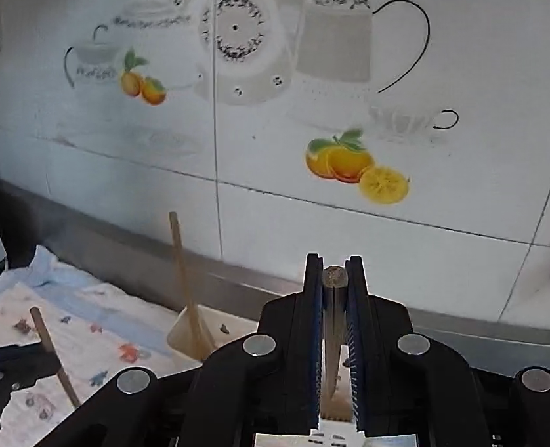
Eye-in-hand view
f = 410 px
depth of the spot at (100, 39) ... 40.0 centimeters
the spot at (264, 391) z distance from camera ... 7.6 centimeters
camera-to-spot at (316, 300) distance ... 10.1 centimeters
the spot at (33, 37)-the spot at (25, 297) closer to camera ... The spot at (33, 37)
camera depth of the spot at (94, 302) ... 56.4 centimeters
